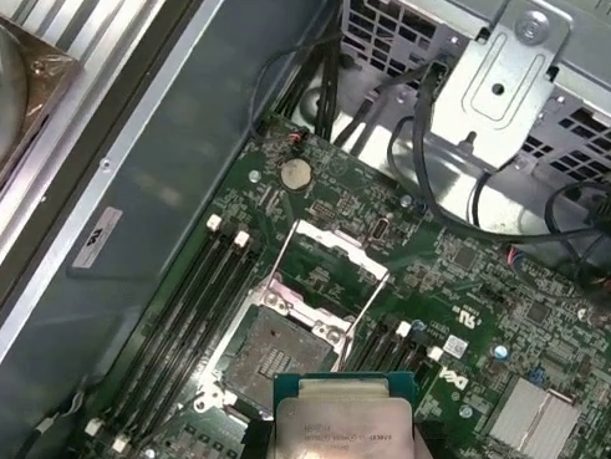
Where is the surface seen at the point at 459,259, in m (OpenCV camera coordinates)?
(0.100, 0.020, 0.318)

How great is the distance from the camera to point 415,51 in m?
0.29

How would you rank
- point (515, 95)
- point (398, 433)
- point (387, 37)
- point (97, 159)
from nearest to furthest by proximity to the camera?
point (398, 433) → point (97, 159) → point (515, 95) → point (387, 37)

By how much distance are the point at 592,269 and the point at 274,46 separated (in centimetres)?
24.4

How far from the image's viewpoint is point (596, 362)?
1.008 ft

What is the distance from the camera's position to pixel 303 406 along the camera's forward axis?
153 mm

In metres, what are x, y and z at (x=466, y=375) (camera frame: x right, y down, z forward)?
(0.103, 0.093, 0.310)

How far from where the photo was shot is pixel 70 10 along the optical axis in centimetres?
37.3

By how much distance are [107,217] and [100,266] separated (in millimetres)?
31

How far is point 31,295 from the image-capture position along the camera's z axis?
176mm

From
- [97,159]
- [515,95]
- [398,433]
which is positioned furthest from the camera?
[515,95]

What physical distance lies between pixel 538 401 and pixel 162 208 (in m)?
0.25

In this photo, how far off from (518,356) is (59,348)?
267mm

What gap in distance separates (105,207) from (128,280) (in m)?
0.08

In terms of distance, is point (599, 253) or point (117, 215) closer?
point (117, 215)

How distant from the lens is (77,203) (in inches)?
7.04

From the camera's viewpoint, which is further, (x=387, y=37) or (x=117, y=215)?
(x=387, y=37)

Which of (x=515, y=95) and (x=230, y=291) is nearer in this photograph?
(x=515, y=95)

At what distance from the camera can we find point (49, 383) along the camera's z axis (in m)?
0.25

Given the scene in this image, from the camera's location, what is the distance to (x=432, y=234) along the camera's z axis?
0.32 m

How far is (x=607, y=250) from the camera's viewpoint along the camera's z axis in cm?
31.2

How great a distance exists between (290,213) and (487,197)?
13.4 cm

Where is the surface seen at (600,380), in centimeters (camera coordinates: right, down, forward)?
(18.9, 9.6, 30.6)
